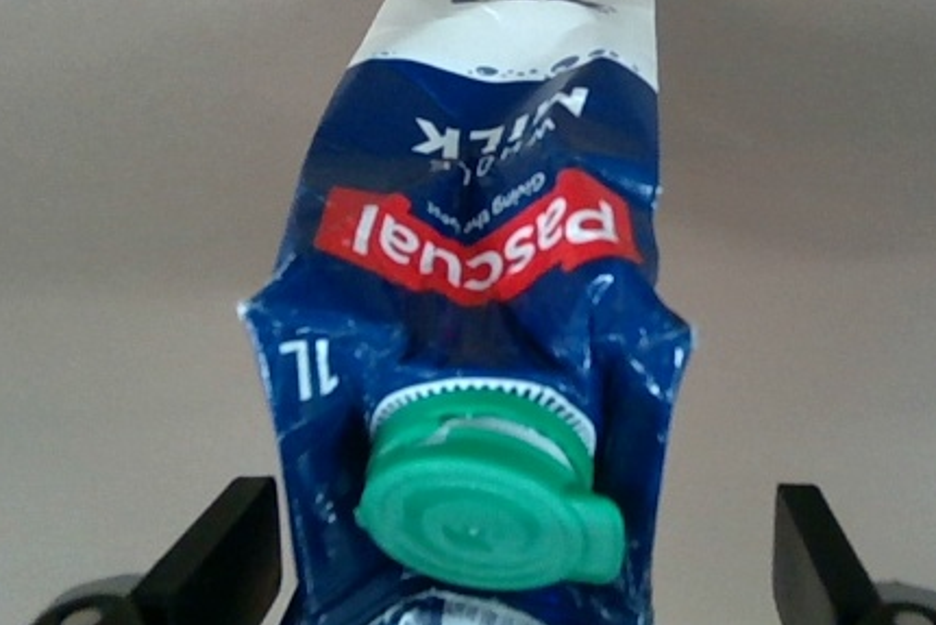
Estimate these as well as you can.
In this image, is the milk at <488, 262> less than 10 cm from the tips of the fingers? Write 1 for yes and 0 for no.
1
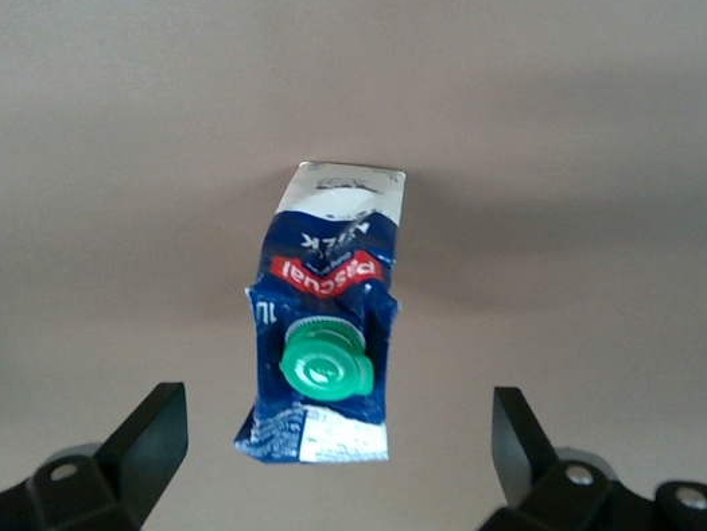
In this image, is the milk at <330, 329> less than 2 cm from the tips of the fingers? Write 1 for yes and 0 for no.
0
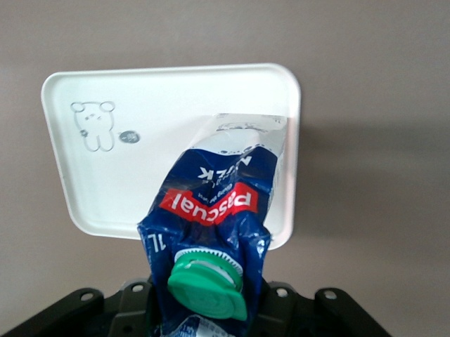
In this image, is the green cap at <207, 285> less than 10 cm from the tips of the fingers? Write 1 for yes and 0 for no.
1
